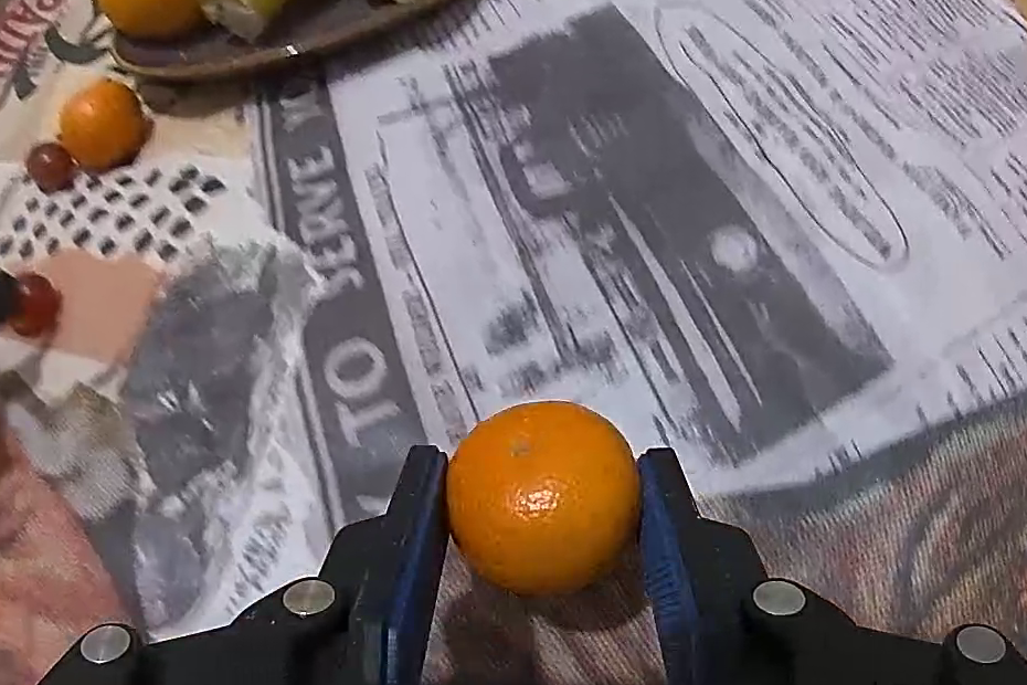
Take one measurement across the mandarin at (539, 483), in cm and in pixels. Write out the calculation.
Physical size ≈ 3.3 cm
Endpoints: (523, 403), (563, 593)
Apparent size = √((563 − 523)² + (593 − 403)²) = 194 px
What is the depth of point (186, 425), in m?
0.162
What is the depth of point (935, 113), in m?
0.197
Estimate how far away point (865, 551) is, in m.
0.130
